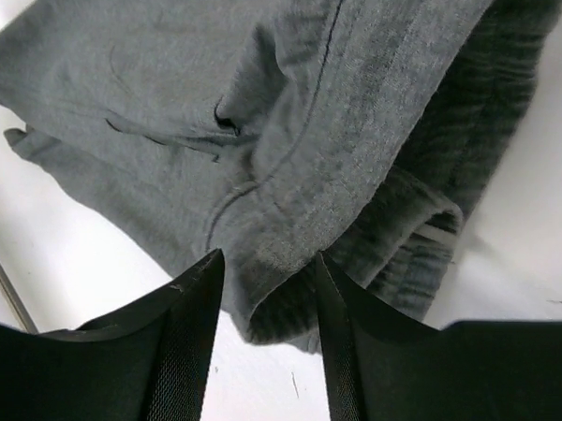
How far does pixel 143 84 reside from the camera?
0.28 m

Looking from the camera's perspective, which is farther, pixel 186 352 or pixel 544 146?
pixel 544 146

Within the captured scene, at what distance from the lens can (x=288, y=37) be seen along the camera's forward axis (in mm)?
175

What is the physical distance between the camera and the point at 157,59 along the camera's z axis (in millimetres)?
279

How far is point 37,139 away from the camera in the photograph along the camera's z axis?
38.2cm

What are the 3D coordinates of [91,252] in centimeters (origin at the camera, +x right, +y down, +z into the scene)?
(-19.5, 4.3, 37.6)

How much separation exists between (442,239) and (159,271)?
9.28 inches

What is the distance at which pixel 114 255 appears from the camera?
354 mm

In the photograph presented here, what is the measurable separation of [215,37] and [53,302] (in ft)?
1.17

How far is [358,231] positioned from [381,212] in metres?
0.01

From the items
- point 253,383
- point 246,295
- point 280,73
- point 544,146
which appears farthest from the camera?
point 253,383

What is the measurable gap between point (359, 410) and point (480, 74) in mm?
176

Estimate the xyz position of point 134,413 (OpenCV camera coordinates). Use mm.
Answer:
(-26, 37, 66)

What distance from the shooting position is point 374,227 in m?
0.17

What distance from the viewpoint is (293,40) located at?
0.17 metres

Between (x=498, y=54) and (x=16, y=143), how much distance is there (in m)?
0.45

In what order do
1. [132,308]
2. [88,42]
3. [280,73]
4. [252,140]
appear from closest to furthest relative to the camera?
[132,308], [280,73], [252,140], [88,42]

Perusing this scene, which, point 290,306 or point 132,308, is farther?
point 290,306

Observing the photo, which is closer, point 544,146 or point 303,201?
point 303,201

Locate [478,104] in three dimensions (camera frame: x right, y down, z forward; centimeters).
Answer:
(9.9, -5.4, 18.3)

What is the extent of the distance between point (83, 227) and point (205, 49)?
0.24 metres

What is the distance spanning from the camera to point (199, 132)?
9.62 inches

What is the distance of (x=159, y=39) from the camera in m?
0.28
